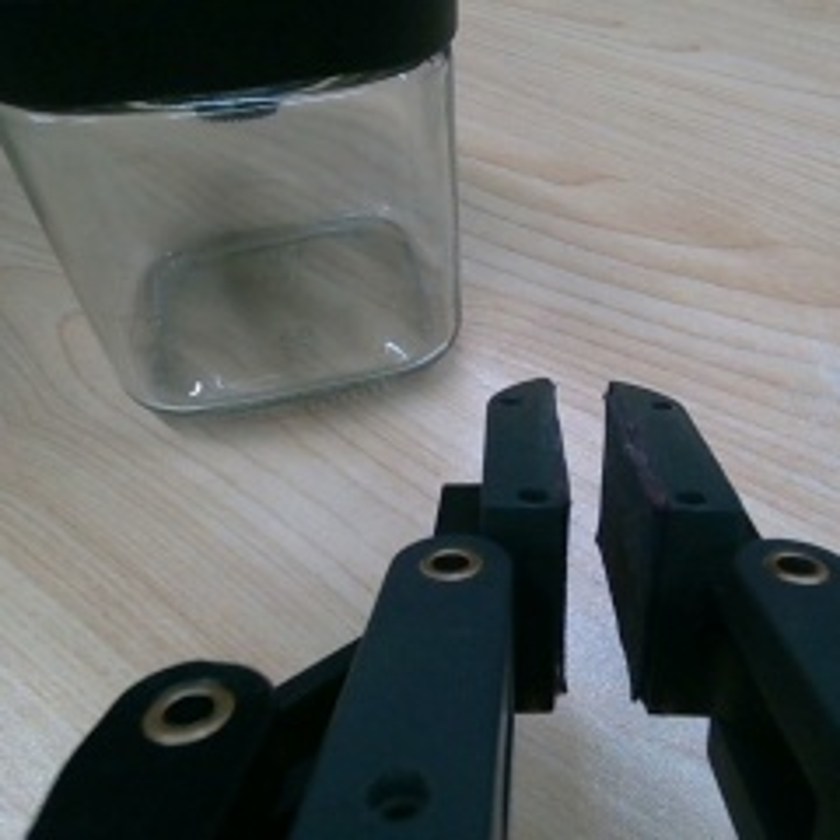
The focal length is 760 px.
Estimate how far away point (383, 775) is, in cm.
4.7
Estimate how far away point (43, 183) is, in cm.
11.4
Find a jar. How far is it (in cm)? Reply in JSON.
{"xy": [222, 131], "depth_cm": 11.0}
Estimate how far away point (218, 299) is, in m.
0.137
